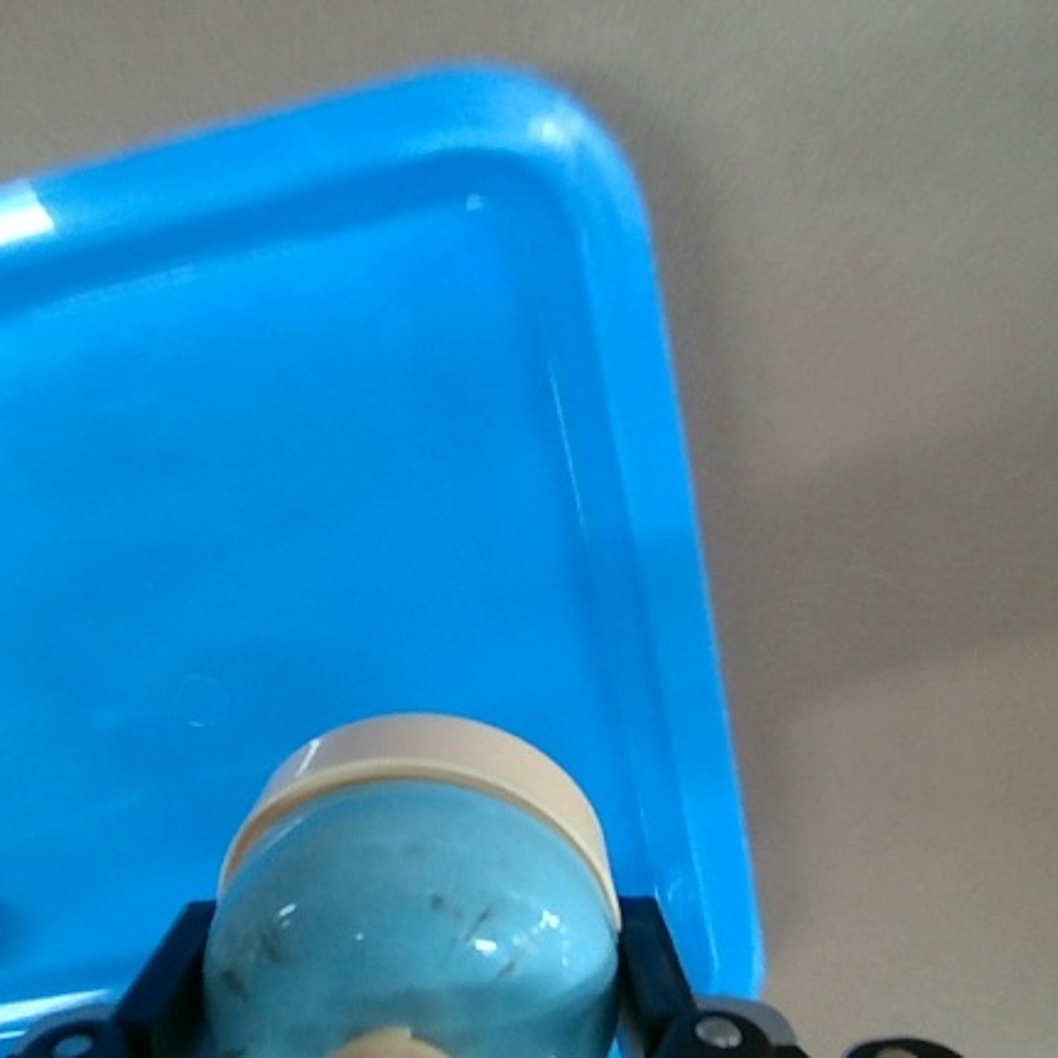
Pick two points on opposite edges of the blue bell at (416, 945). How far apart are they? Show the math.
True span ~ 5.4 cm
Endpoints: (207, 945), (617, 945)
Span in pixels = 617 - 207 = 410 px
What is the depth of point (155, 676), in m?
0.260
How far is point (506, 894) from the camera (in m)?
0.118
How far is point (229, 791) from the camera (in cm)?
27.3
